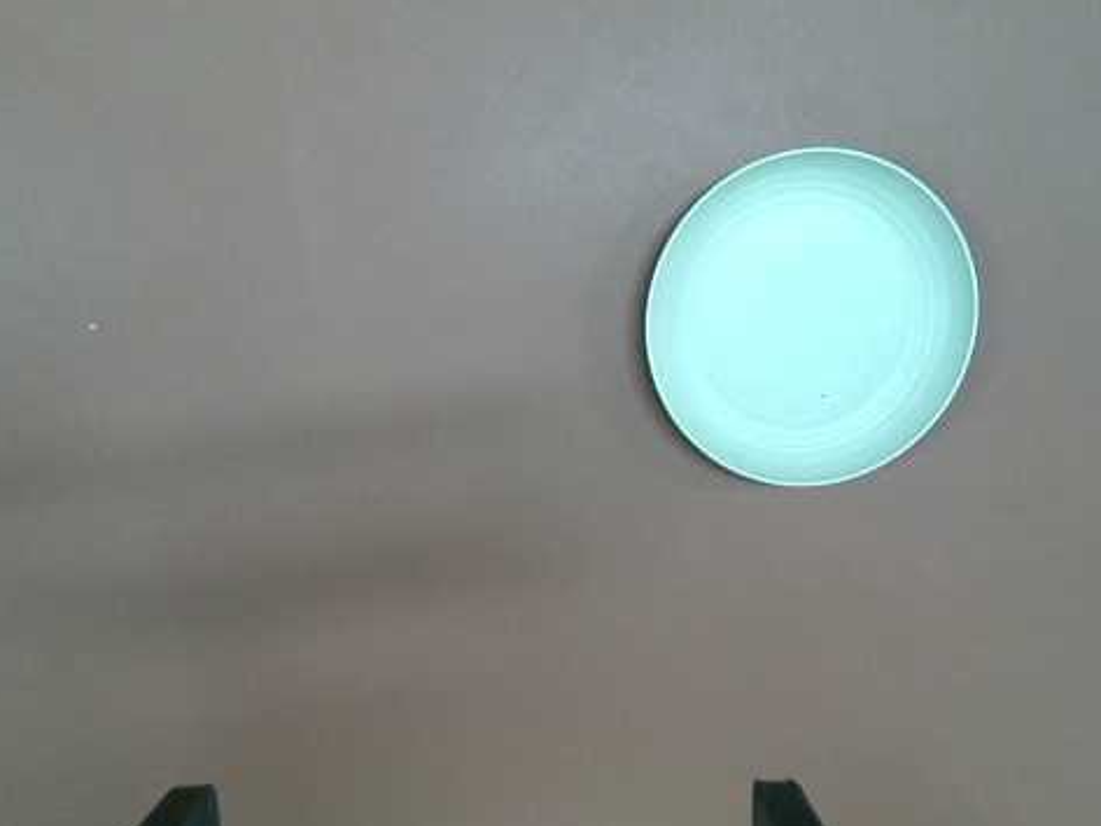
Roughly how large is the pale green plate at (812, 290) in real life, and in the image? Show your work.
True size ≈ 22.5 cm
Edge pixels: (811, 150), (811, 484)
Apparent size = 484 − 150 = 334 px
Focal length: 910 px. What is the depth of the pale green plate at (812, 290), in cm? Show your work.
Depth = focal length × true size / apparent size = 910 × 22.5 / 334 = 61.3 cm
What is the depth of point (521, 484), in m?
0.648
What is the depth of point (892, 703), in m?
0.694
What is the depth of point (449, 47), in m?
0.576
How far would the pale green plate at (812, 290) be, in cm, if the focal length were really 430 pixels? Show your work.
Depth = focal length × true size / apparent size = 430 × 22.5 / 334 = 29.0 cm
